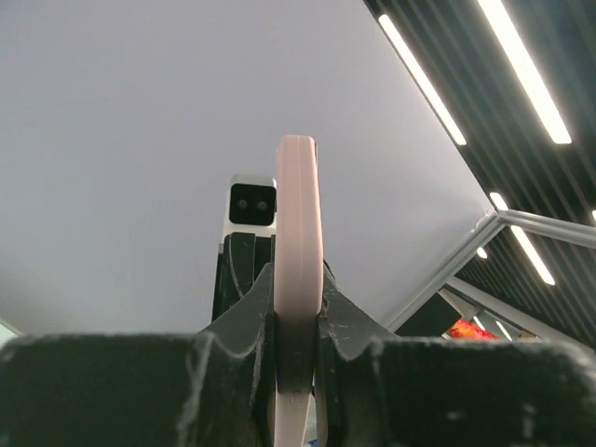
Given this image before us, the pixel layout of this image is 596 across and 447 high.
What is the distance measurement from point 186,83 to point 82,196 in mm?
297

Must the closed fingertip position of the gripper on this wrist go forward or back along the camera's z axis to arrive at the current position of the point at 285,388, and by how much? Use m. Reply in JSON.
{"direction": "back", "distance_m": 0.043}

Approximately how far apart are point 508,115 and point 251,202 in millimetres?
2506

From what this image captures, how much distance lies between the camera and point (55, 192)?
0.684 metres

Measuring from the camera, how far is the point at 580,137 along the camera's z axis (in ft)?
6.511

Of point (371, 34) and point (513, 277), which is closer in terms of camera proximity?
point (371, 34)

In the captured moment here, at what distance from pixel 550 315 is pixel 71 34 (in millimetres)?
4709

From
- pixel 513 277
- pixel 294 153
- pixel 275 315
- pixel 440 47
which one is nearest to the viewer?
pixel 275 315

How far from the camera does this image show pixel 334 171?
0.819 metres

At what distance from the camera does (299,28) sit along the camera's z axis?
739mm

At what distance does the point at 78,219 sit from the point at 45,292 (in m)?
0.163

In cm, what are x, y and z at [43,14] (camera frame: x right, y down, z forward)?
(-44.7, -36.7, 62.5)

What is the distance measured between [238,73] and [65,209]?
430 mm

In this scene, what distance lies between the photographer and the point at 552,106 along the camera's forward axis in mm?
1952

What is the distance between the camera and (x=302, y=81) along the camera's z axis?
762 millimetres

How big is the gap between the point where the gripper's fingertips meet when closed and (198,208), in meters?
0.648

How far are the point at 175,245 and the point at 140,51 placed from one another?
37.9cm

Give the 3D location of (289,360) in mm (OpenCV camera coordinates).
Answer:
(-3, 37, 100)

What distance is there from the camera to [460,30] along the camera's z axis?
213.5 centimetres

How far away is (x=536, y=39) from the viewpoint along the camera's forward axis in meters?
1.795

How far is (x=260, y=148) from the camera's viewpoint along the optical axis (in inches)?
30.20

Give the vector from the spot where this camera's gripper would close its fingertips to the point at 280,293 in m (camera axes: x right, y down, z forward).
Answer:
(-0.003, 0.000, -0.056)

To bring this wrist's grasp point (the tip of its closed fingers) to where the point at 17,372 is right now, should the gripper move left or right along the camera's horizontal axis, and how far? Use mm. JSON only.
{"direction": "left", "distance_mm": 24}

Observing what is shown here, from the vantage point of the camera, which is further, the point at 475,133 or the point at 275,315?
the point at 475,133

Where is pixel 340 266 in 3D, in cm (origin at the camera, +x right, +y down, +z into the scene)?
(9.3, 9.6, 87.0)

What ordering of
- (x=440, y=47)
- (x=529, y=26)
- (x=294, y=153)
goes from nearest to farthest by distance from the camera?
1. (x=294, y=153)
2. (x=529, y=26)
3. (x=440, y=47)
